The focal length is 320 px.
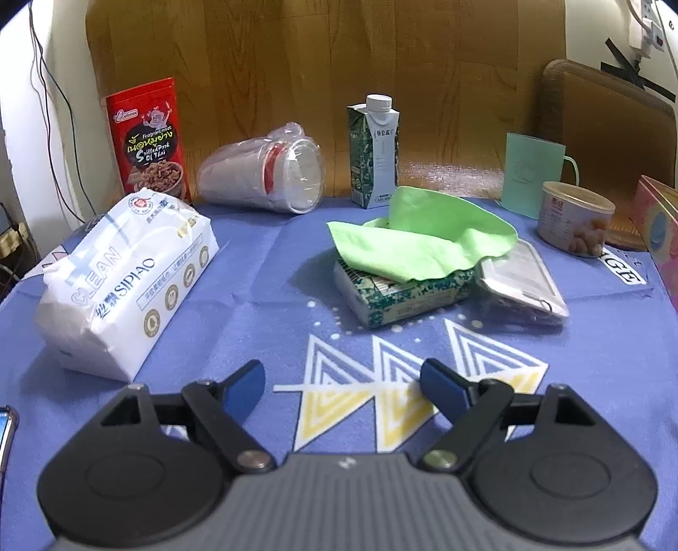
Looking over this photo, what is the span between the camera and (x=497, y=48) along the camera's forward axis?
0.304m

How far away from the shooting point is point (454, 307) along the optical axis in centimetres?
19.6

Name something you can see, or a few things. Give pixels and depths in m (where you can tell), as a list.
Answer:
- green cloth (423, 241): 0.212 m
- white tissue pack (123, 275): 0.155 m
- red snack pouch (148, 139): 0.283 m
- green patterned box (402, 296): 0.178 m
- clear flat case (525, 279)
- blue tablecloth (254, 279): 0.233 m

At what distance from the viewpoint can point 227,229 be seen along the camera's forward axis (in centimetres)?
31.0

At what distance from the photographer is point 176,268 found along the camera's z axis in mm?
193

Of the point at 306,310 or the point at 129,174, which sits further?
the point at 129,174

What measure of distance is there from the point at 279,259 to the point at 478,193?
290mm

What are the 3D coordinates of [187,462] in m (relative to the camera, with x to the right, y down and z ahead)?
(-0.035, 0.037, 0.054)

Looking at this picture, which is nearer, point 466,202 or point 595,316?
point 595,316

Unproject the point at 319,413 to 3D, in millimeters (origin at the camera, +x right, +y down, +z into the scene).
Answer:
(-13, 58, 140)

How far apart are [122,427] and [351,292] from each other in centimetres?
15.0

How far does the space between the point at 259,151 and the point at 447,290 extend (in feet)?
0.819

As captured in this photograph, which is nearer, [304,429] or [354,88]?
[304,429]

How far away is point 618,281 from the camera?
20.7 centimetres

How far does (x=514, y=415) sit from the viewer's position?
0.085 m

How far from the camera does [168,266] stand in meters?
0.184

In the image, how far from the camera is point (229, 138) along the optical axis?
41.2cm

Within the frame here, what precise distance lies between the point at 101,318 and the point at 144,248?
6.2 centimetres
